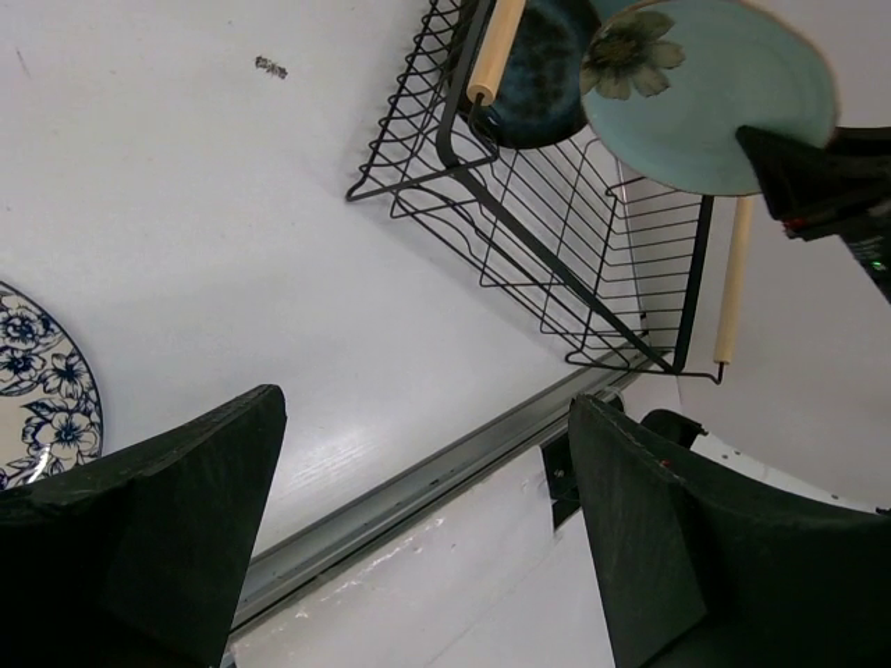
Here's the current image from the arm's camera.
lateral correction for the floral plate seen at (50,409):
left
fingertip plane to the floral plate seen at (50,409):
96 mm
